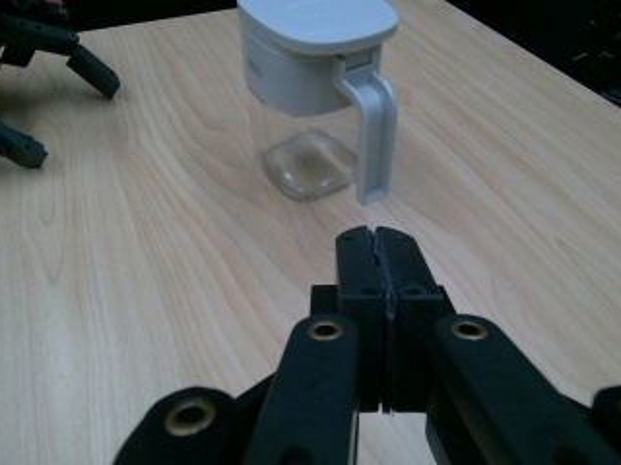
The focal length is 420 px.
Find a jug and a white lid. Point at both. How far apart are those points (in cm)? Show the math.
Jug: pixel (336, 130), depth ~ 33.5 cm
White lid: pixel (313, 26), depth ~ 20.8 cm
Difference in the image plane ~ 2.4 cm
Depth difference = 33.5 - 20.8 = 12.7 cm
Straight-line distance = sqrt(difference in the image plane**2 + depth difference**2) = sqrt(2.4**2 + 12.7**2) = 12.9 cm
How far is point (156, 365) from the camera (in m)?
0.211
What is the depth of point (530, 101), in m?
0.390
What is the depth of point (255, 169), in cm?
31.1
